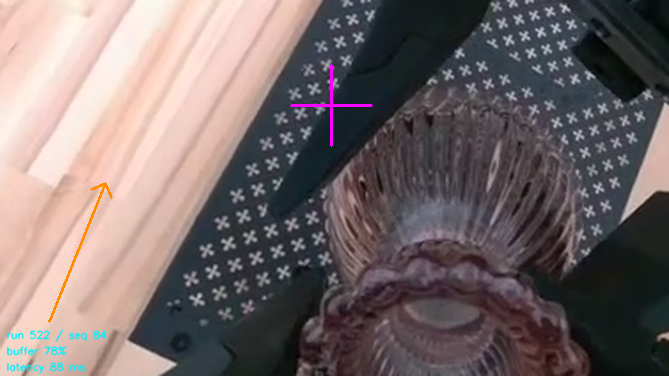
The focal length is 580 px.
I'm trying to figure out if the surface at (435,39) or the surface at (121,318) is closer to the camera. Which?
surface at (435,39)
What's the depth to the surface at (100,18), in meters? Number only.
0.451
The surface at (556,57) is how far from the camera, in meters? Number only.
0.347
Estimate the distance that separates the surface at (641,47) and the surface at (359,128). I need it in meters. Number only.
0.064
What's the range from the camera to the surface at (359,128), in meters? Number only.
0.121
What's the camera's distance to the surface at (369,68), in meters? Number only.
0.120
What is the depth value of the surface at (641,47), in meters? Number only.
0.121
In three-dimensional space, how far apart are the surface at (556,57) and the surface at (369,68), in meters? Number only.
0.268
